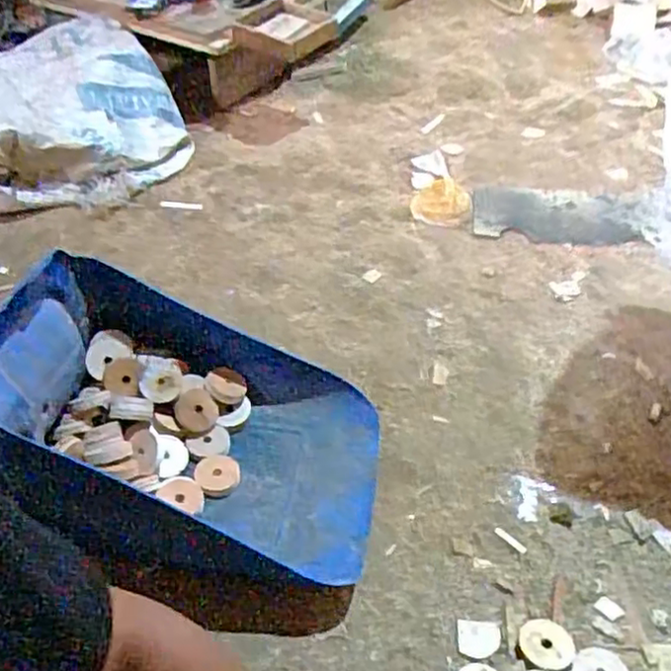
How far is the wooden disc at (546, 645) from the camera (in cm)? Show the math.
Opposite edges: (518, 645), (575, 645)
Real size ≈ 5.6 cm
Size in the image = 575 − 518 = 57 px
Focal length ≈ 690 px
Depth = focal length × real size / size in the image = 690 × 5.6 / 57 = 67.8 cm
